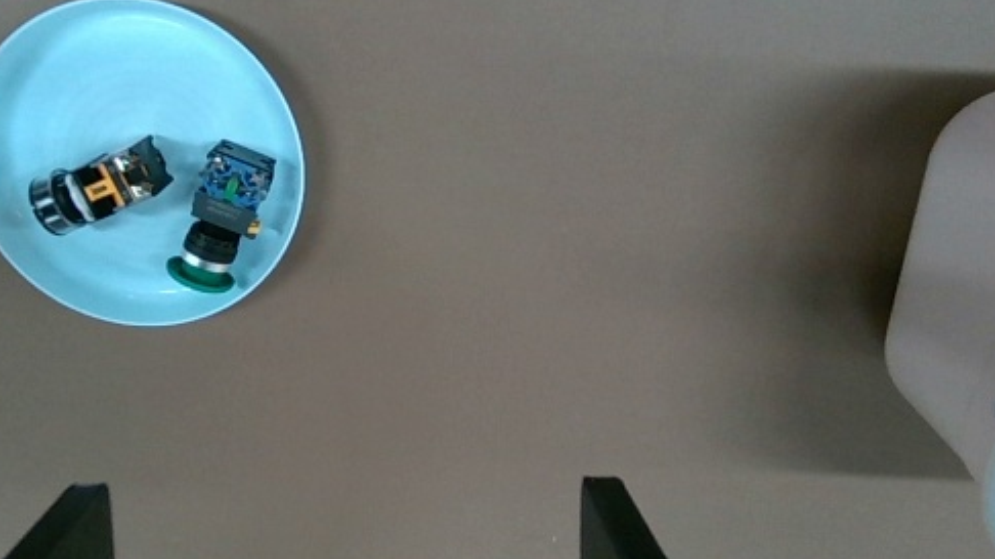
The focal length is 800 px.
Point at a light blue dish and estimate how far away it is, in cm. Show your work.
Location: (105, 72)
Edges: (9, 37), (257, 284)
Size in pixels = √((257 - 9)² + (284 - 37)²) = 350 px
Physical size ≈ 18.5 cm
Depth = focal length · physical size / size in pixels = 800 · 18.5 / 350 = 42.3 cm
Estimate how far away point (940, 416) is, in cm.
40.2
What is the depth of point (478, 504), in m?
0.509
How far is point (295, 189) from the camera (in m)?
0.435
